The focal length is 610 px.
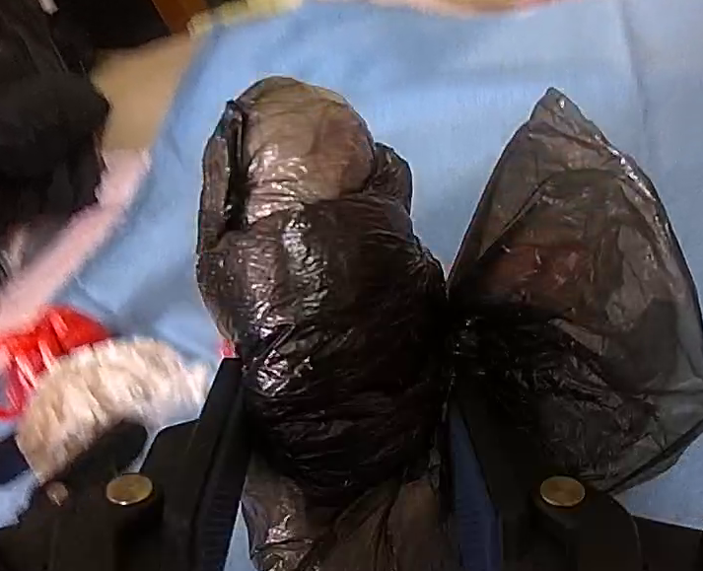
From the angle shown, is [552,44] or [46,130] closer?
[552,44]

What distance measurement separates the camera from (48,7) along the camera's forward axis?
2.970ft

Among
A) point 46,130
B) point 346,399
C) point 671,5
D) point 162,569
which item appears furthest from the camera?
point 46,130

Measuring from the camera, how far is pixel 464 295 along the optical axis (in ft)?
0.366

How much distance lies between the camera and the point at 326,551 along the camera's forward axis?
0.338 ft

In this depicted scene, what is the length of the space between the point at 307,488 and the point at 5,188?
2.186ft

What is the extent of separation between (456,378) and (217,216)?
2.03 inches

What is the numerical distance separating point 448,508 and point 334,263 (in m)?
0.047

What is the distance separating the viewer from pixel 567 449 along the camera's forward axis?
0.104 meters

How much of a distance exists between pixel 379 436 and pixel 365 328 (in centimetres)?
1.8

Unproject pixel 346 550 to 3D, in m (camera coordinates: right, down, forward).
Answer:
(-0.001, 0.048, 0.102)

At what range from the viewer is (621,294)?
0.102 meters

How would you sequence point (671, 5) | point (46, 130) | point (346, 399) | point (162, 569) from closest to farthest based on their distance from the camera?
point (162, 569)
point (346, 399)
point (671, 5)
point (46, 130)

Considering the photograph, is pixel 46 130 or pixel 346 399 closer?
pixel 346 399

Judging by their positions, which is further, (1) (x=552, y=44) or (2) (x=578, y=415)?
(1) (x=552, y=44)

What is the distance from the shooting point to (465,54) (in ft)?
1.819

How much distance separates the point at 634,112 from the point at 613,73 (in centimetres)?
6.2

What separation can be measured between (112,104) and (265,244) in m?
0.816

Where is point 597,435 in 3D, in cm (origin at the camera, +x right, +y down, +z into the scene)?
(4.4, 2.8, 10.2)

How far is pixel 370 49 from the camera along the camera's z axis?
581 mm

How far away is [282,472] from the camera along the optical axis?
104 mm

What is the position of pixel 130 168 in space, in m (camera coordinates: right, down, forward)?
(-0.281, -0.145, 0.724)

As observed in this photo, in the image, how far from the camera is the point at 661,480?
201 mm
